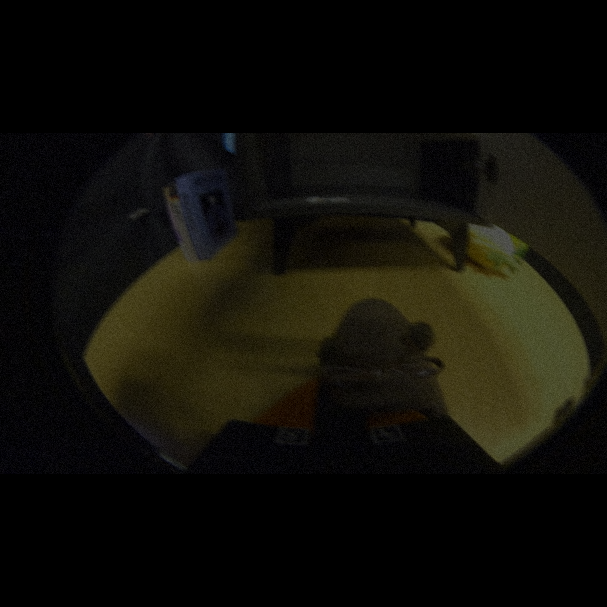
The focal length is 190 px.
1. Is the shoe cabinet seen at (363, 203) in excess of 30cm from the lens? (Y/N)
N
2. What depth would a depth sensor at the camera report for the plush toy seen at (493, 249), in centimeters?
20.4cm
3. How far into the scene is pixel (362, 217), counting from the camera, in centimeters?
48.2cm
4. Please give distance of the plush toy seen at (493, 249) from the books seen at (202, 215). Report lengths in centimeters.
58.7cm
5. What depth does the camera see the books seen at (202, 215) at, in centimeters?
34.5cm
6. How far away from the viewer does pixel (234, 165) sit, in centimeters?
42.4cm
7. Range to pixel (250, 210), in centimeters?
21.4cm
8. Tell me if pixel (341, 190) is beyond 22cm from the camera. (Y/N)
Y
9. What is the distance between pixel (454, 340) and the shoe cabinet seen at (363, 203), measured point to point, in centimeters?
21.5cm
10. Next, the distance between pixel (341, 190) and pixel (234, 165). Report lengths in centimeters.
40.2cm
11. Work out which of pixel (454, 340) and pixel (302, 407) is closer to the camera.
pixel (302, 407)
